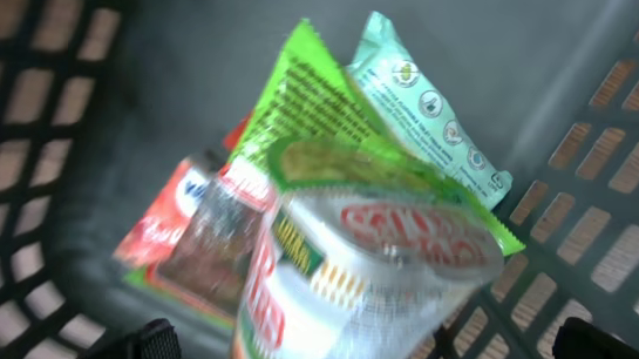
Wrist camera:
Operator: Along the approach vector, what's the offset from the TCP to the basket located at (587, 78), in millimeters? Tell me briefly.
Robot: Still 144 mm.
Operator: Estimate the distance from the fingertips to the snack bag located at (413, 108). Answer in millimeters. Tell me briefly.
Robot: Estimated at 122 mm.
Operator: Before grasping the basket located at (587, 78), what lateral and vertical alignment move is needed, in millimeters? Tell me briefly.
Robot: Adjust 119 mm right and 43 mm up.
